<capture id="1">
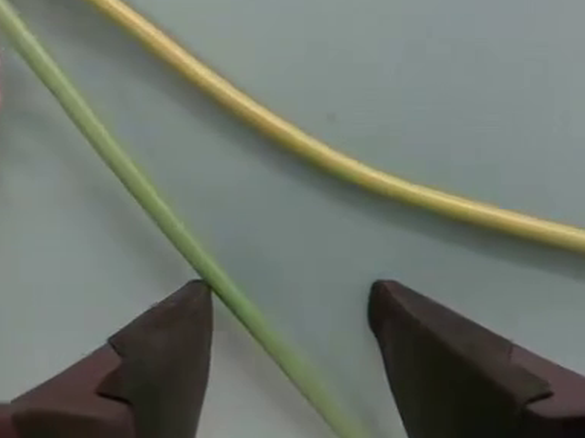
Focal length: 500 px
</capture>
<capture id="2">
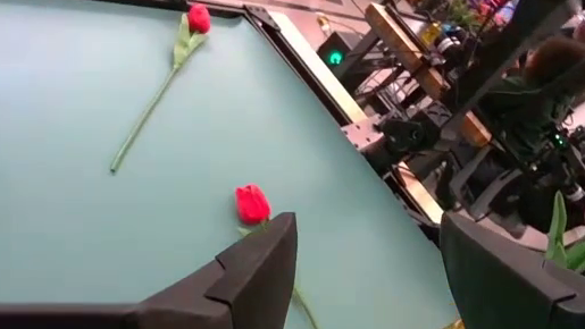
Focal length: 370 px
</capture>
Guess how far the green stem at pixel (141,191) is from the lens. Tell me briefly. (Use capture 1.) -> Close to 4.2 inches.
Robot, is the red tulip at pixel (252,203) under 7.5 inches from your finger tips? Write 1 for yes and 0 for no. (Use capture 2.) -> 0
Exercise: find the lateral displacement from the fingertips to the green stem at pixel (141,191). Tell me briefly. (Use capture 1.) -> 1.4 inches left, approximately.
